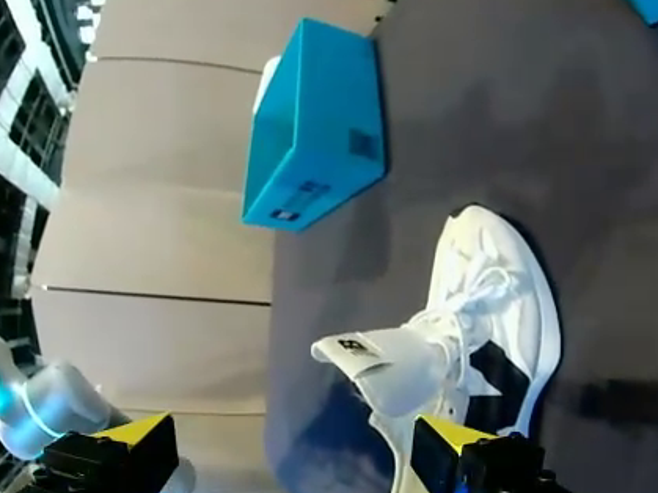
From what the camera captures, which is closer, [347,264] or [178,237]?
[347,264]

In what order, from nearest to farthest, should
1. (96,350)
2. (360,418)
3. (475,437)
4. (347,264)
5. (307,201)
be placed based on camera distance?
(475,437) < (360,418) < (347,264) < (307,201) < (96,350)

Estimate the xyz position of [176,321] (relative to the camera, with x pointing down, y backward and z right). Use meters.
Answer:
(0.368, -1.536, -0.780)

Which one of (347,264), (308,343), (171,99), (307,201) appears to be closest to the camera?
(347,264)

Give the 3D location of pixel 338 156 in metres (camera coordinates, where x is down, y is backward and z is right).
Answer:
(-0.124, -0.442, 0.014)

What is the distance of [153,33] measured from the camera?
1506 millimetres

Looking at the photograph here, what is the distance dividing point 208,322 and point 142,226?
63.5cm

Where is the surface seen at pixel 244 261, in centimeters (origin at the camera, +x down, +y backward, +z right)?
(7.6, -175.5, -45.9)

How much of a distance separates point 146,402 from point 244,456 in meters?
0.693

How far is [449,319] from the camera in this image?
0.204m

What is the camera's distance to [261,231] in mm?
1885

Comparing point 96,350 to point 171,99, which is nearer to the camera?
point 96,350

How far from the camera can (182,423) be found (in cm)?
160.9

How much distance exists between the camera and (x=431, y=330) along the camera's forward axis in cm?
20.9

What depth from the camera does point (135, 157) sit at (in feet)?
5.288

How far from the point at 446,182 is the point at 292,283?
1.696 feet

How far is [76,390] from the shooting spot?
32.0cm

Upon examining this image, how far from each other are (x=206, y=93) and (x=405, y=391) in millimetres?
1994

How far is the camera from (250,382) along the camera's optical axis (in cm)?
178.2

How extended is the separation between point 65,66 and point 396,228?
22.048 feet

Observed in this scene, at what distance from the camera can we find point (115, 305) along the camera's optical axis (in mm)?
1390

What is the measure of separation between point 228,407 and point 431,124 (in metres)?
1.913

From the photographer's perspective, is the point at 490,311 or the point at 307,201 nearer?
the point at 490,311
